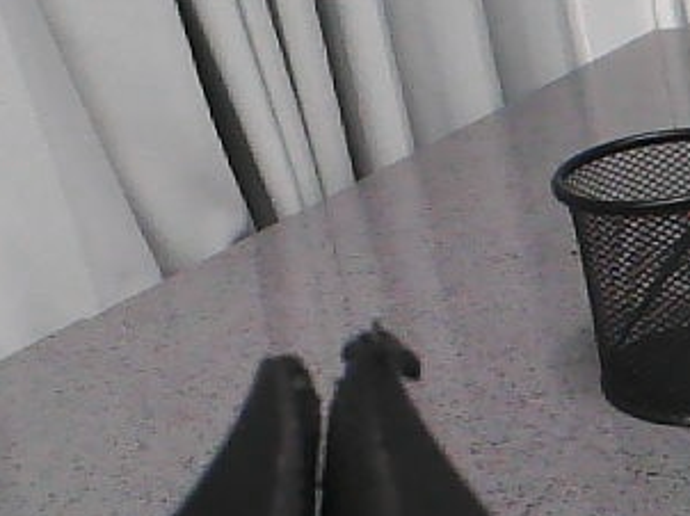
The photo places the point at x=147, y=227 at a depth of 30.7 inches.
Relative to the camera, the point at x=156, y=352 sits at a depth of 25.2 inches.
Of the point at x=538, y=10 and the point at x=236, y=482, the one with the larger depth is the point at x=538, y=10.
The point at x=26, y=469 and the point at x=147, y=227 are 10.2 inches apart.
